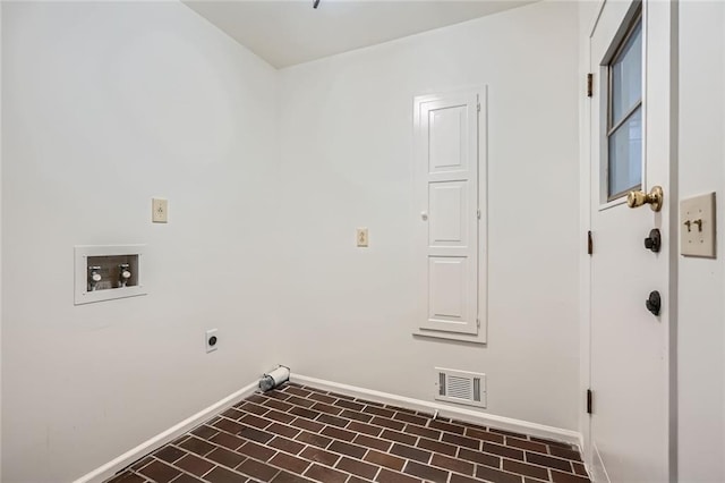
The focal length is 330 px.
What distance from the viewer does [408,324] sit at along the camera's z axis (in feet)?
6.94

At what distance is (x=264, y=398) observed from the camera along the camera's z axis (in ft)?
7.33

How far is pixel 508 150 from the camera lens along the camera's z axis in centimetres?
187

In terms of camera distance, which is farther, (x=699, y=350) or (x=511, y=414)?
(x=511, y=414)

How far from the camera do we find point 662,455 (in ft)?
2.54

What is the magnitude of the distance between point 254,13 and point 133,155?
1.08m

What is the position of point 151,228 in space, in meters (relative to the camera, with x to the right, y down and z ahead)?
(-1.08, -0.07, 1.70)

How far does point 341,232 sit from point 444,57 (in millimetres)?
1279

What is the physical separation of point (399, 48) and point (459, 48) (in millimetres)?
387

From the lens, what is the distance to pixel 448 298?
200 cm

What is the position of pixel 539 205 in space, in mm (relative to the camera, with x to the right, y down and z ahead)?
(965, -194, 1806)

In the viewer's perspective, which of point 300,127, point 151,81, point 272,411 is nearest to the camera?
point 151,81

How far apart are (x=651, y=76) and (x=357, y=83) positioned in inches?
68.7

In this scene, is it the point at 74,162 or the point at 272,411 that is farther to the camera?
the point at 272,411

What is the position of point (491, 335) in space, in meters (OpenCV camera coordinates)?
(0.74, 0.54, 1.92)

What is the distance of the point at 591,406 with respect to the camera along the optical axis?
1492 millimetres

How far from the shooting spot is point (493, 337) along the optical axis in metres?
1.91

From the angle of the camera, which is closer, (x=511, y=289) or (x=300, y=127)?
(x=511, y=289)

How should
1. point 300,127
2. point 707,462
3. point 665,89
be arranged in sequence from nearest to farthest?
point 707,462 < point 665,89 < point 300,127

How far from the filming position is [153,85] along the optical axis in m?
1.70

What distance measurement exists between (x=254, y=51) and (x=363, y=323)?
6.69ft

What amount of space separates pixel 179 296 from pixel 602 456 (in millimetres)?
2115

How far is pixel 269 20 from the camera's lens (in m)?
1.99
